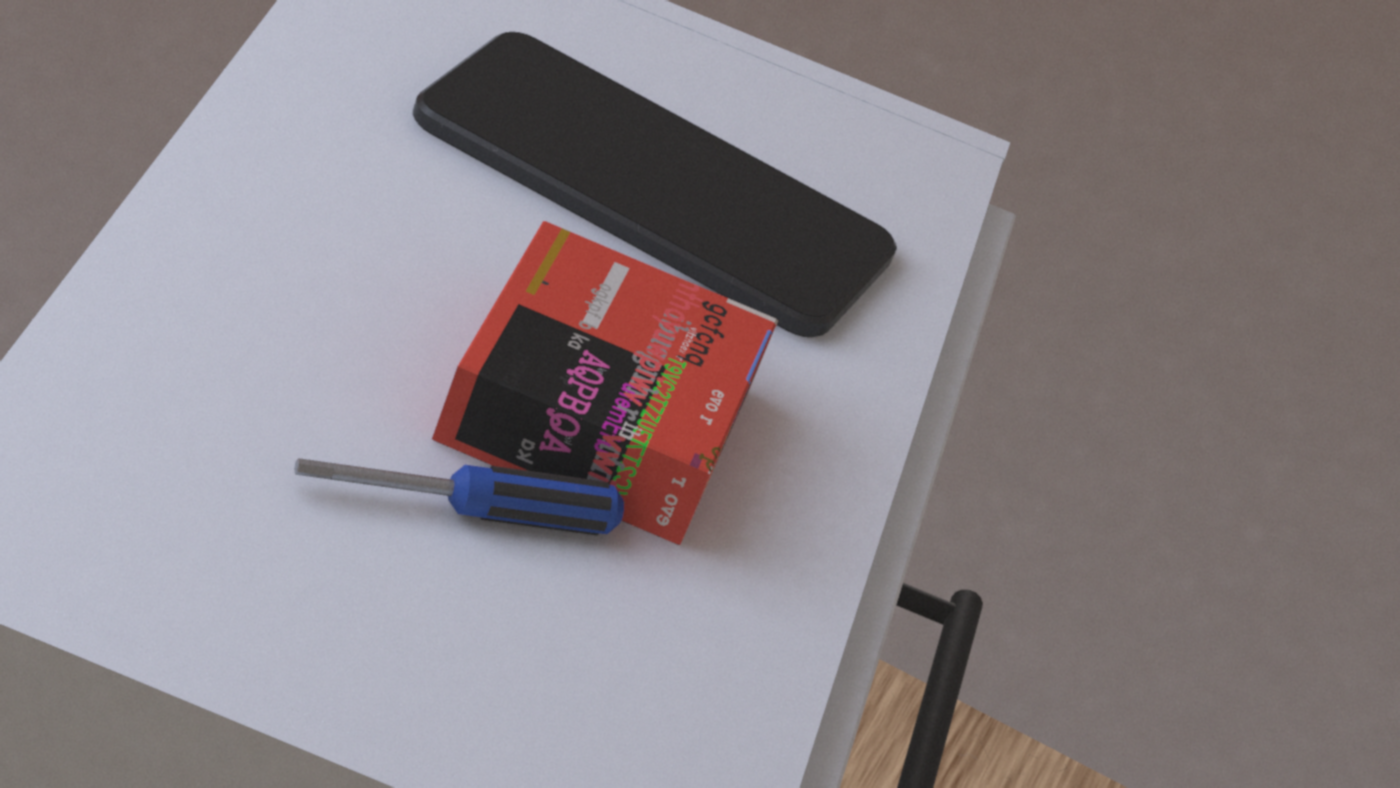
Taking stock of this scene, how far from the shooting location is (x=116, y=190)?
3.305m

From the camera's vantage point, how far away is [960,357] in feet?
3.760

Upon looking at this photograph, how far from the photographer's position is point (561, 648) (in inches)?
37.00

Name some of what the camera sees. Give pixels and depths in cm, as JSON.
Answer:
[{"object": "screwdriver", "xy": [499, 494], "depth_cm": 96.5}, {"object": "box", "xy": [606, 377], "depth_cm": 99.6}]

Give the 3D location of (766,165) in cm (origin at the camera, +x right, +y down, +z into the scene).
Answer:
(2.2, -7.6, 115.8)

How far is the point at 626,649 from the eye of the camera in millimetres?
948

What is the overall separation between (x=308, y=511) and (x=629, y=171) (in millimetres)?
220

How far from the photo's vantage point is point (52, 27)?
11.457ft

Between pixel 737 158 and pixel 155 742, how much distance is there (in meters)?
0.351

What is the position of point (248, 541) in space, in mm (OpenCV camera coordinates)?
(-120, 39, 933)

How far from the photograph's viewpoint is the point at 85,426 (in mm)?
949

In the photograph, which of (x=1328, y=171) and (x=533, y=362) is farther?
(x=1328, y=171)

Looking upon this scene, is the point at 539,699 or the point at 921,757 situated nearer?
the point at 539,699

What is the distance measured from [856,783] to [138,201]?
0.984m

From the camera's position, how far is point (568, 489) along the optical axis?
973mm

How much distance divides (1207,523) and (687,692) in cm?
256.4

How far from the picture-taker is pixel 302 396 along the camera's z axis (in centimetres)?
99.1
